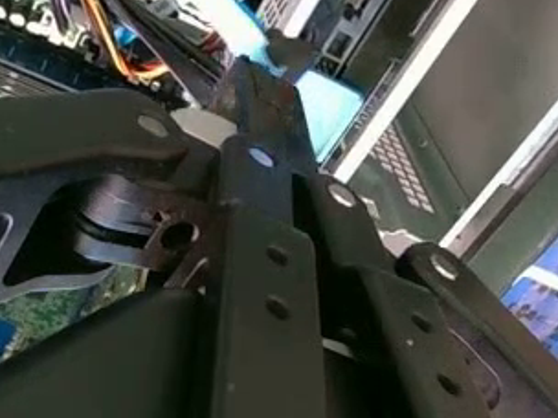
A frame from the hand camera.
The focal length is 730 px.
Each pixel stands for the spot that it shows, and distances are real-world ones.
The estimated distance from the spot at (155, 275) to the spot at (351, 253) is 0.03 metres.
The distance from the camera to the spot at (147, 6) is 0.30 metres.
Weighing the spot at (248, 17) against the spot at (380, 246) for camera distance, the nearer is the spot at (380, 246).
